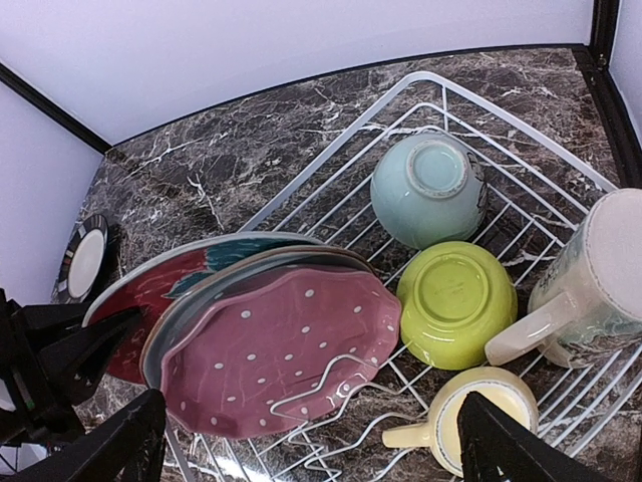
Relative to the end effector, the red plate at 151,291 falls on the left.
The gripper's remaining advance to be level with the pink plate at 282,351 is 12 cm.
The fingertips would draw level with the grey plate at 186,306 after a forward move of 9 cm.
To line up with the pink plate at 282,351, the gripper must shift left.
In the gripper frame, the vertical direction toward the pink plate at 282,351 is down.
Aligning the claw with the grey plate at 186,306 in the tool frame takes 7 cm to the left and 3 cm down.
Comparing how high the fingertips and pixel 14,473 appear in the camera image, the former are higher.
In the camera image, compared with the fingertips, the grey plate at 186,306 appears higher.
